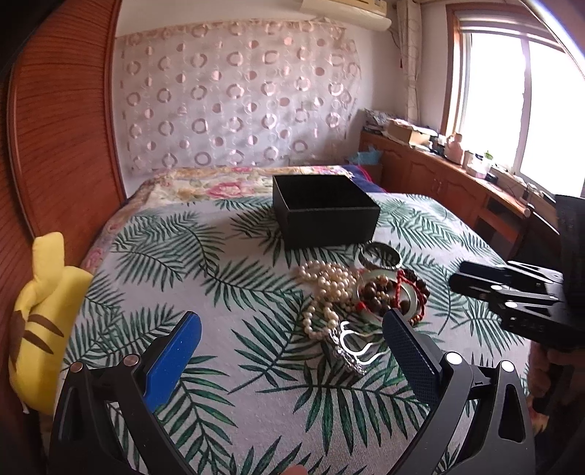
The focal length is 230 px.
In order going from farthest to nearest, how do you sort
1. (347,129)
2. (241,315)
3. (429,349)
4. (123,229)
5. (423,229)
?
(347,129) > (423,229) > (123,229) > (241,315) > (429,349)

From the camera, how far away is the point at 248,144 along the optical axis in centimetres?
191.5

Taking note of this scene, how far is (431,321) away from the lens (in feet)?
0.667

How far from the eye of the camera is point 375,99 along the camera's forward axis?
73.12 inches

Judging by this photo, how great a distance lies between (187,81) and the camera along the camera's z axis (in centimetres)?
139.0

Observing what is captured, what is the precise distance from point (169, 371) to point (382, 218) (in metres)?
0.384

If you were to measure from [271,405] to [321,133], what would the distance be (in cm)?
223.5

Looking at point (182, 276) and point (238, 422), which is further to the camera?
point (182, 276)

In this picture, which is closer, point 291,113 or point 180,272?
point 180,272

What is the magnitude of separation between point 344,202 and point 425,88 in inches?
85.14

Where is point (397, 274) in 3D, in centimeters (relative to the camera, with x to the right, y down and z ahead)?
(10.8, 2.6, 21.0)

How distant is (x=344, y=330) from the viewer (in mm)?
186

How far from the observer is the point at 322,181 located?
14.51 inches

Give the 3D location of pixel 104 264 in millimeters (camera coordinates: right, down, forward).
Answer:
(-269, 22, 239)

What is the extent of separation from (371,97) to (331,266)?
2365 millimetres

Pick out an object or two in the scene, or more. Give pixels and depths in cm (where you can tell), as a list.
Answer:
- yellow plush toy [40, 321]
- bedspread [219, 277]: 24.4 cm
- wooden counter [456, 182]: 112.3 cm
- silver chain [348, 350]
- open black box [321, 208]
- metal bangle [378, 254]

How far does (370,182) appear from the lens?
4.341ft

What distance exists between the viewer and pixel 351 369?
15.6 centimetres
